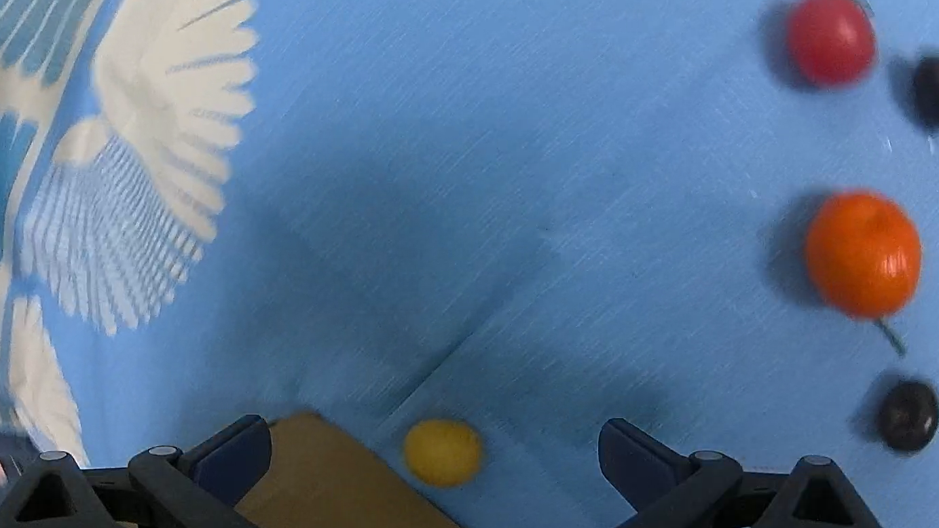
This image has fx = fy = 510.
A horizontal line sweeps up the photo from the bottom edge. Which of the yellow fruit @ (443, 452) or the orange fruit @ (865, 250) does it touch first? the yellow fruit
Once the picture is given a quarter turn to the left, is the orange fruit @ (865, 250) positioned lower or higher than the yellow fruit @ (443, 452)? higher
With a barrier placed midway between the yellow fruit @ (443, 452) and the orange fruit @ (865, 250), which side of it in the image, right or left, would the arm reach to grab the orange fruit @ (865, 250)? right
